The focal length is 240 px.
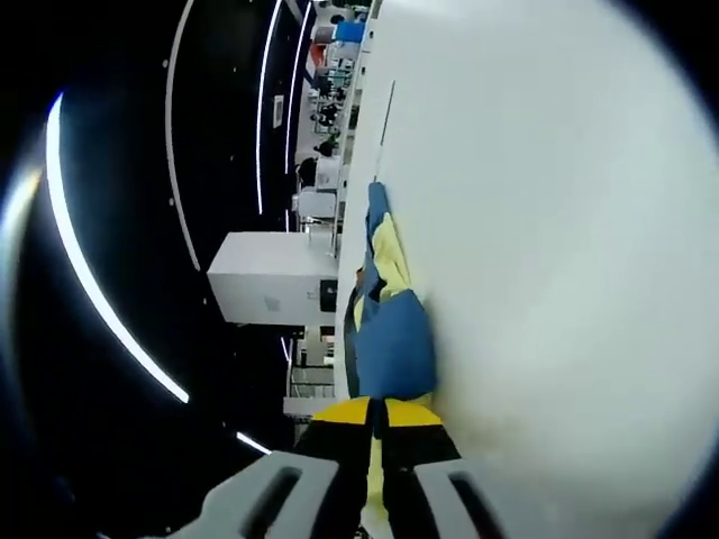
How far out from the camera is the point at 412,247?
0.644ft

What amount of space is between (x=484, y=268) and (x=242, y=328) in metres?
4.328

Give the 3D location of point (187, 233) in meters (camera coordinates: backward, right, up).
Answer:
(-2.178, -2.240, 0.673)

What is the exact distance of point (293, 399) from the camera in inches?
216.52

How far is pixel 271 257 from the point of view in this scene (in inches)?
113.11

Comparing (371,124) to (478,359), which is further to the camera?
(371,124)

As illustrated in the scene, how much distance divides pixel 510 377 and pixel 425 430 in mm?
40

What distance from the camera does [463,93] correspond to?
9.8 cm

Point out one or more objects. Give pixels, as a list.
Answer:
- garment [388, 326]

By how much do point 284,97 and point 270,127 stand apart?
0.981 m

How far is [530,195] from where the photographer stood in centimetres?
6.9

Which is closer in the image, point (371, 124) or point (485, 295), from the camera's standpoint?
point (485, 295)

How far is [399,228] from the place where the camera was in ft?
0.763

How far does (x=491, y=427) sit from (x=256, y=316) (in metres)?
3.518

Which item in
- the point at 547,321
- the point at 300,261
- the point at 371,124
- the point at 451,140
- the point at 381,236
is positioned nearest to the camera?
the point at 547,321

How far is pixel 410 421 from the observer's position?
86 millimetres

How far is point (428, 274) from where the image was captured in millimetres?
164

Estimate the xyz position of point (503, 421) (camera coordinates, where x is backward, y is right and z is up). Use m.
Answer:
(-0.078, 0.055, -0.056)
